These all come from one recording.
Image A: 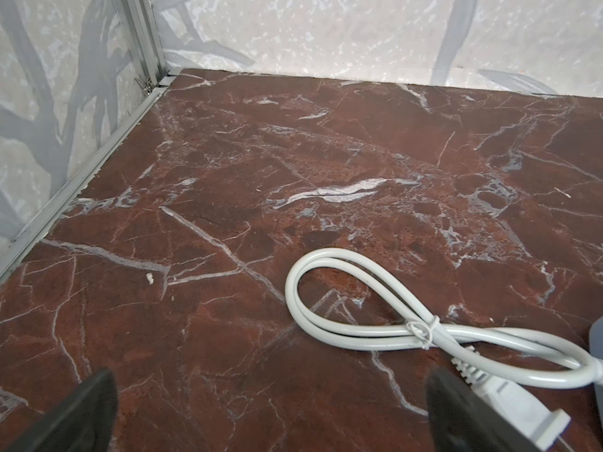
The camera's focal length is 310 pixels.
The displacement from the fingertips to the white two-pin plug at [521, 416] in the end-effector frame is 114mm right, 54mm down and 23mm forward.
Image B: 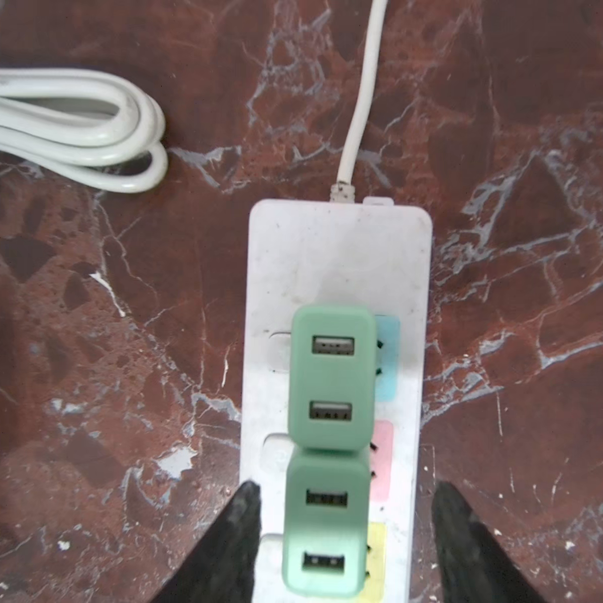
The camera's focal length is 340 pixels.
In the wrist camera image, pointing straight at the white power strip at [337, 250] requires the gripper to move up.
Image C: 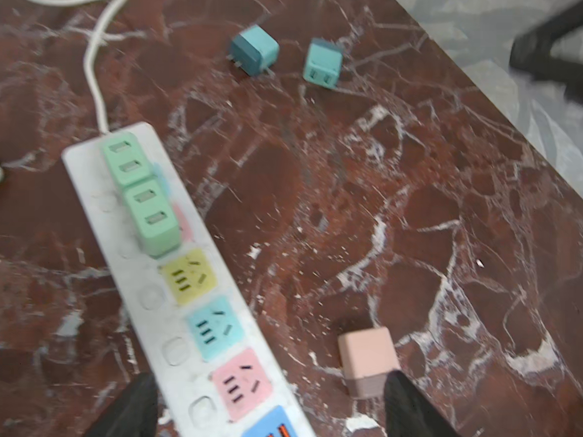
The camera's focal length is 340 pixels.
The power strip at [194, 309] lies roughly 175mm from the fingertips.
